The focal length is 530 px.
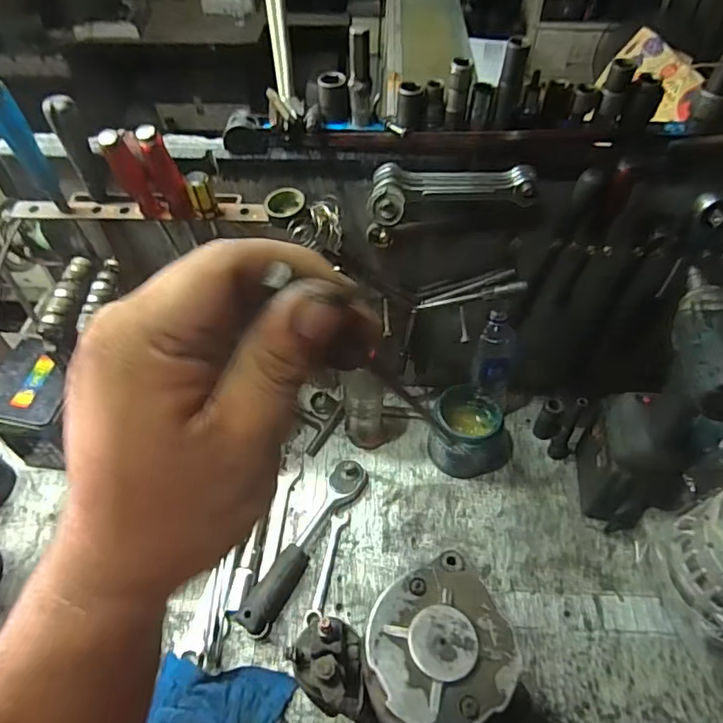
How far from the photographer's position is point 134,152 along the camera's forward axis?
483 millimetres

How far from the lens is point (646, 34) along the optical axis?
0.869 metres

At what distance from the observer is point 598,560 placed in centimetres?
66.7

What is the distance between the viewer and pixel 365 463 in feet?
2.481

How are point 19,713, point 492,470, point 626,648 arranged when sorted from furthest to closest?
point 492,470 → point 626,648 → point 19,713

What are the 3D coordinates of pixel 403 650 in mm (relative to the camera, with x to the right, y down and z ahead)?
(24, 165, 302)

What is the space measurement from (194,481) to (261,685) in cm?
51.6

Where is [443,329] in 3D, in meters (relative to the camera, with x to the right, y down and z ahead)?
(0.111, -0.043, 0.717)

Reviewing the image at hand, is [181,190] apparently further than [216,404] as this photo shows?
Yes

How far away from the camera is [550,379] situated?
775mm

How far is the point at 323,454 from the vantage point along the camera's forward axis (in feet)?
2.517

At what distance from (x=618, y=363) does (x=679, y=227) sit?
0.731 ft

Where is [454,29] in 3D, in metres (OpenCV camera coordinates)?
(0.143, -0.510, 0.813)

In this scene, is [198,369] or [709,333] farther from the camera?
[709,333]

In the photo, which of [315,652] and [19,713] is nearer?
[19,713]

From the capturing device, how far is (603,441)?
25.38 inches

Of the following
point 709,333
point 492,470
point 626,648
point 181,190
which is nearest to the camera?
point 709,333

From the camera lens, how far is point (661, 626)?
615mm

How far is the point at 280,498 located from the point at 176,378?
585 mm

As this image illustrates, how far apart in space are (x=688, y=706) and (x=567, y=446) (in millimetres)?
316

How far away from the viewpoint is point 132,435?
0.158m

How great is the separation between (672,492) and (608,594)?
0.145 m

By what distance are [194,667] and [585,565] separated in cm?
48.0
